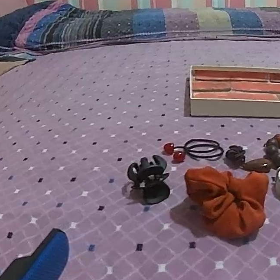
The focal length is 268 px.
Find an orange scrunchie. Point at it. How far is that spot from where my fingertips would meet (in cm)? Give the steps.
Where the fingertips would meet: pixel (175, 220), depth ~ 13.1 cm
Orange scrunchie: pixel (226, 200), depth ~ 25.7 cm
Forward = object depth - fingertip depth = 25.7 - 13.1 = 12.6 cm
Right of the fingertips ~ 5.0 cm
Down from the fingertips ~ 1.4 cm
Distance = sqrt(forward**2 + right**2 + down**2) = sqrt(12.6**2 + 5.0**2 + 1.4**2) = 13.6 cm
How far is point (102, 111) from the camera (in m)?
0.543
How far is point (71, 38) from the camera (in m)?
1.221
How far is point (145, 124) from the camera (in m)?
0.476
